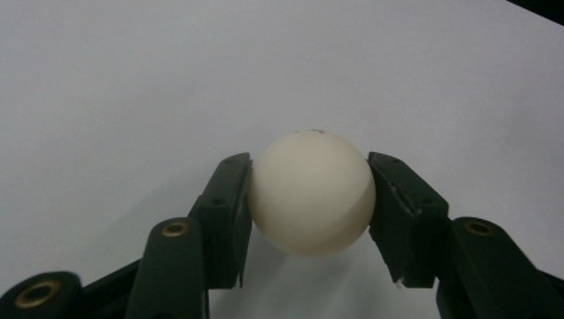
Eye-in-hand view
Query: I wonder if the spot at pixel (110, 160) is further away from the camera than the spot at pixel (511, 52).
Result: no
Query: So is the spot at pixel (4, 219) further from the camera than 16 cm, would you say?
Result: no
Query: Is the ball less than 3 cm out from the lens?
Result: no
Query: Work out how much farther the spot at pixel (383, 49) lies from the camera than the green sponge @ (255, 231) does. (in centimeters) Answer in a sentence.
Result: I can't answer that: there isn't a green sponge in the photo.
